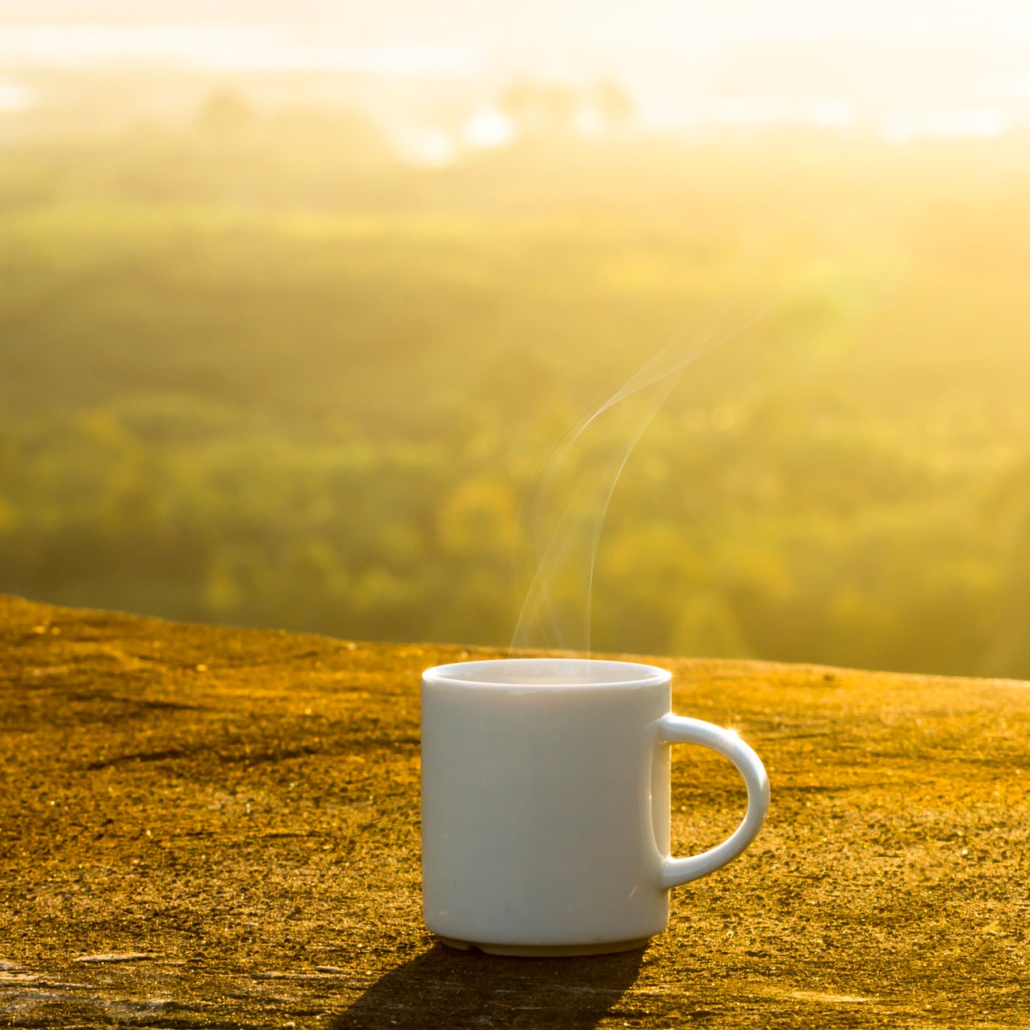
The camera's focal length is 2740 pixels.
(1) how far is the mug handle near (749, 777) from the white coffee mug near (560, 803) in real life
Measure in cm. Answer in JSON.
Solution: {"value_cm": 6.5}
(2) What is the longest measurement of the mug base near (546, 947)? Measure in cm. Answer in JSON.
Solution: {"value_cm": 7.5}
